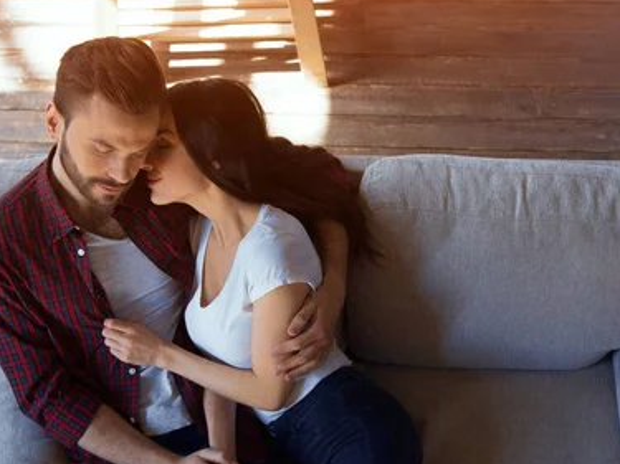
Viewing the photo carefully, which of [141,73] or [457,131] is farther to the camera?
[457,131]

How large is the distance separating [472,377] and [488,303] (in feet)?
0.64

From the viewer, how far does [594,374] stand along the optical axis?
2.03 meters

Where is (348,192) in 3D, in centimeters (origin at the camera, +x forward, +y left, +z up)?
(191, -7, 7)

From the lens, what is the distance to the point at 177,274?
6.15ft

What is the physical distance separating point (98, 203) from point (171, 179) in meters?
0.14

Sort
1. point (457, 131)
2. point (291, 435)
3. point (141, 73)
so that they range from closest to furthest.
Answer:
point (141, 73) → point (291, 435) → point (457, 131)

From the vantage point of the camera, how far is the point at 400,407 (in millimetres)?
1905

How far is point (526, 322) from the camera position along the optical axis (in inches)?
76.1

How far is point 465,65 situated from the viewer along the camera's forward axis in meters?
3.15

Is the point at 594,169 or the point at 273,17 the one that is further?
the point at 273,17

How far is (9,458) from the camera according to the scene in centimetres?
176

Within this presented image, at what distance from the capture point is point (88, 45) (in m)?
1.63

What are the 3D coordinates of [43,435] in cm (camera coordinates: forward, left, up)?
(182, 45, -35)

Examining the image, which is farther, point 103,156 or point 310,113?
point 310,113

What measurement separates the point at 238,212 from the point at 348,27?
61.7 inches

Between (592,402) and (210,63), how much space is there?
65.1 inches

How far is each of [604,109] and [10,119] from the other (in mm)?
1685

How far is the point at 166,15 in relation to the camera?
3075 millimetres

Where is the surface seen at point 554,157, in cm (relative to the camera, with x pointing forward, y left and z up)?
(293, -67, 20)

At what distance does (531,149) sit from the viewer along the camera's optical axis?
2954 mm

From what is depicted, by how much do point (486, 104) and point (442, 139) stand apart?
7.5 inches

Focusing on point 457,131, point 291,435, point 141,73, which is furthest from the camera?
point 457,131
